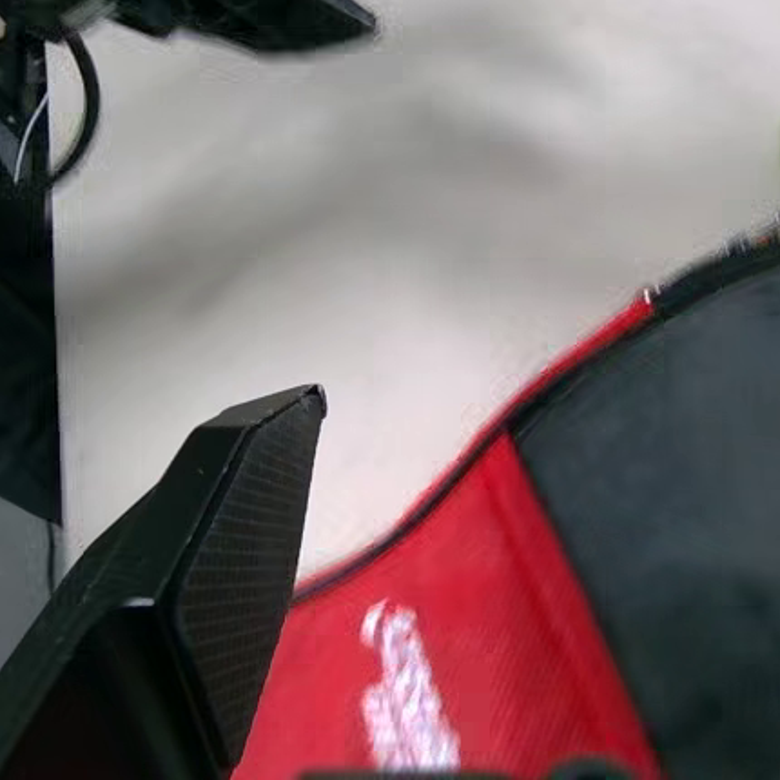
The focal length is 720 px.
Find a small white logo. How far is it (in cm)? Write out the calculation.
Position in the image: (410, 735)
Edge pixels: (362, 698), (433, 681)
Apparent span = √((433 - 362)² + (698 - 681)²) = 73 px
Actual span ≈ 1.7 cm
Distance = focal length × actual span / apparent span = 720 × 1.7 / 73 = 16.8 cm
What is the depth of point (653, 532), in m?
0.177
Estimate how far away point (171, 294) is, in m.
0.267
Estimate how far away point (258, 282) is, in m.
0.260
